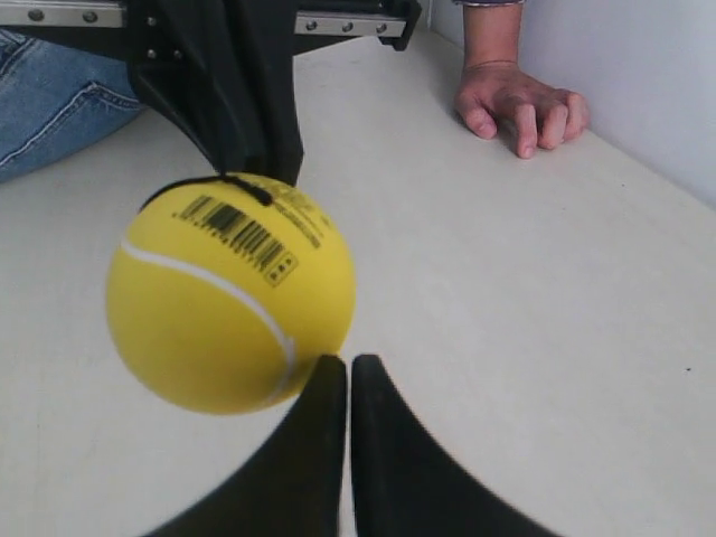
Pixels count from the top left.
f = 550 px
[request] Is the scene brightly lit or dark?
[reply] The scene is fairly evenly lit and everything is easy to see.
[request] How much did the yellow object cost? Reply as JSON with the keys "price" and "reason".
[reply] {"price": null, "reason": "The price can't be told from the photo."}
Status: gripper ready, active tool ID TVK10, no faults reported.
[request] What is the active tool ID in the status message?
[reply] The active tool ID is TVK10.
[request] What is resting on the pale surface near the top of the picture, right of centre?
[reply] It is a person's hand.
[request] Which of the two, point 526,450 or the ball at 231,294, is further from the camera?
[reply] Point 526,450
